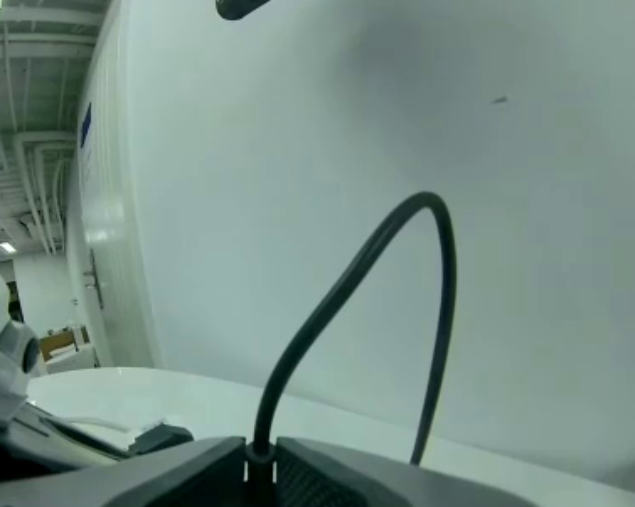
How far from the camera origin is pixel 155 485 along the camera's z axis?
0.039 meters

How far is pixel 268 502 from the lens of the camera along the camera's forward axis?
71 millimetres

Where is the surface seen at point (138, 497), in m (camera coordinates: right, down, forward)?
(-0.040, 0.057, 0.033)

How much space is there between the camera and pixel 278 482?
7.5 cm

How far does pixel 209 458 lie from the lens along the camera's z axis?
0.200ft

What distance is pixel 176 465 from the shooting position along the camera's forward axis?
5.2 centimetres

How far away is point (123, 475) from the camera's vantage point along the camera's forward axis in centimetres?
3.9

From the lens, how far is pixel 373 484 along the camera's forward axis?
0.173 ft

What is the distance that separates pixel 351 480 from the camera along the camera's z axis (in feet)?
0.180

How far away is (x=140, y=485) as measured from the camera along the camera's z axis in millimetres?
38
